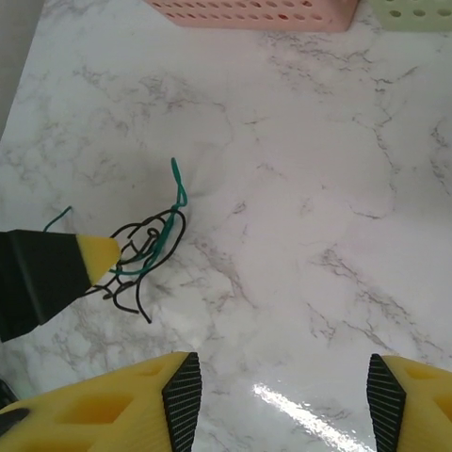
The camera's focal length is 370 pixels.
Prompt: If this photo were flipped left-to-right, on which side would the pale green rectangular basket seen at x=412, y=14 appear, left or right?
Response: Left.

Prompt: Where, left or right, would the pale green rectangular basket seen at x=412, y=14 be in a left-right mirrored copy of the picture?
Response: Left.

